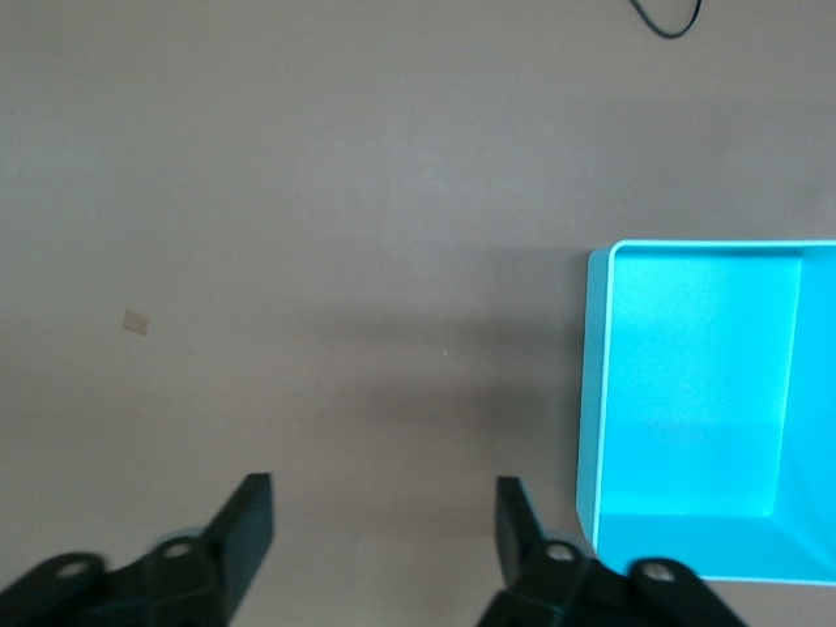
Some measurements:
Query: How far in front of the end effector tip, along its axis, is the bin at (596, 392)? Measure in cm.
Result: 31.6
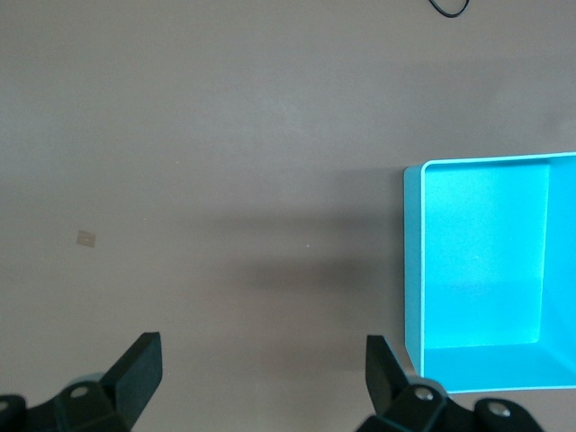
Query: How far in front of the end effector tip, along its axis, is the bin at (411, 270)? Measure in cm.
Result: 33.9
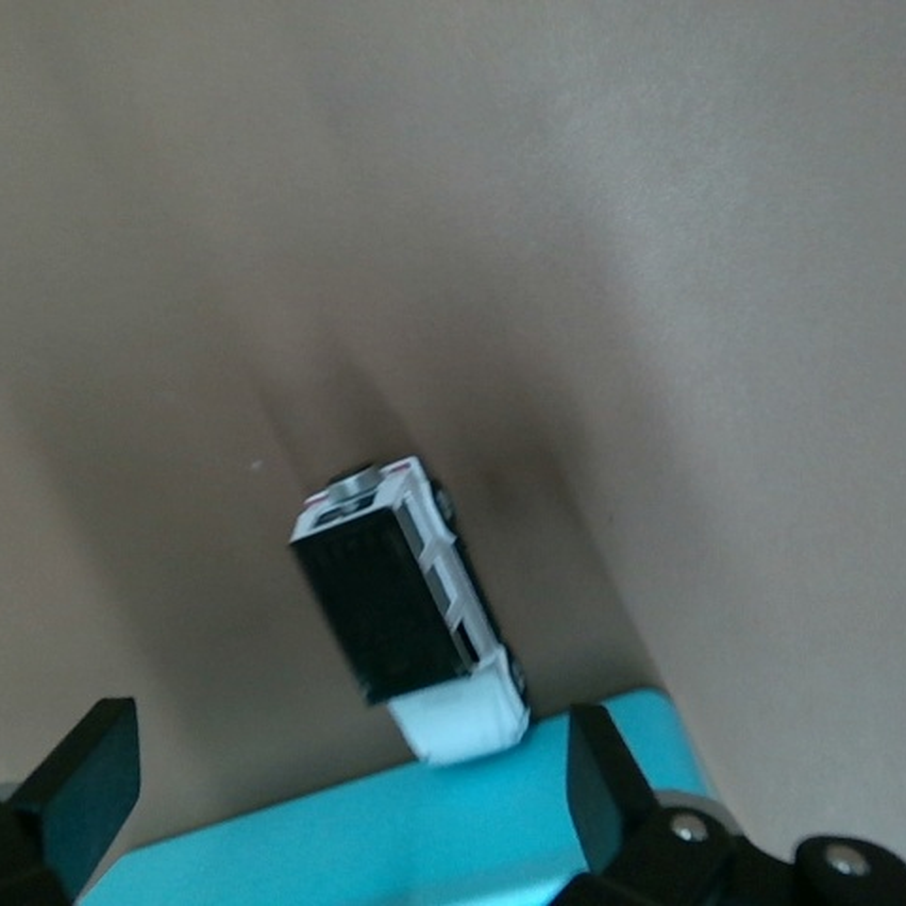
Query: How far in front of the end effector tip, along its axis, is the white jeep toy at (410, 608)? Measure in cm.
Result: 8.8
